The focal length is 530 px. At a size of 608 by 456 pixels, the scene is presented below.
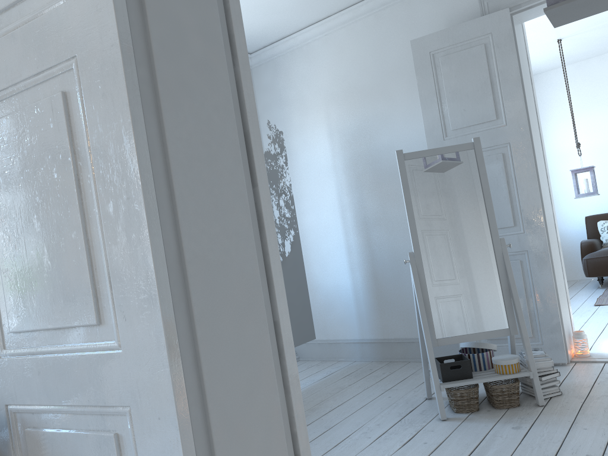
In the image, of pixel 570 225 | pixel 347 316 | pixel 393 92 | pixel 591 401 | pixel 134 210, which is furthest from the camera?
pixel 570 225

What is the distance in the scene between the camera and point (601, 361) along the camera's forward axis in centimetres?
335

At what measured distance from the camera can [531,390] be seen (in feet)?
9.61

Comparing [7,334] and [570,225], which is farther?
[570,225]

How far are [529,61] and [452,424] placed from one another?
8.31 ft

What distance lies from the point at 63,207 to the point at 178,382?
445 mm

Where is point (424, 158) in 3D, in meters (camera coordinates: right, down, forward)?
(0.70, -0.46, 3.06)

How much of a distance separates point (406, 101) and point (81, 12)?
3.24 m

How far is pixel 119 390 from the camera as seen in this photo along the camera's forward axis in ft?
3.50

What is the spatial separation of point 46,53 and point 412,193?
2.26 m

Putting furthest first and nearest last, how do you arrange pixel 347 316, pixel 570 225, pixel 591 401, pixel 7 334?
pixel 570 225, pixel 347 316, pixel 591 401, pixel 7 334

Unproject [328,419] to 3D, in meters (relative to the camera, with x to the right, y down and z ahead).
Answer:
(0.14, 1.07, 3.09)

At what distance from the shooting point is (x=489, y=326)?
2939 millimetres

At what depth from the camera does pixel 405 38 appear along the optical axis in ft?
13.0

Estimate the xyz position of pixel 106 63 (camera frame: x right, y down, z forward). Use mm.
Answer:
(-385, -340, 1027)

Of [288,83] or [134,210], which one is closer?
[134,210]

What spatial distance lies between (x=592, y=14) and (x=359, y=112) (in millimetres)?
2394

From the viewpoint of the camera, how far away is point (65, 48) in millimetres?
1080

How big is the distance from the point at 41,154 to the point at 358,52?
3.48 m

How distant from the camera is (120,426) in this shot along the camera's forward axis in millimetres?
1084

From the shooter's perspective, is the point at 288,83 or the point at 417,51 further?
the point at 288,83

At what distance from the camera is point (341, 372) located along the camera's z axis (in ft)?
13.5

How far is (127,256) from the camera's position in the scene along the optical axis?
3.39 feet
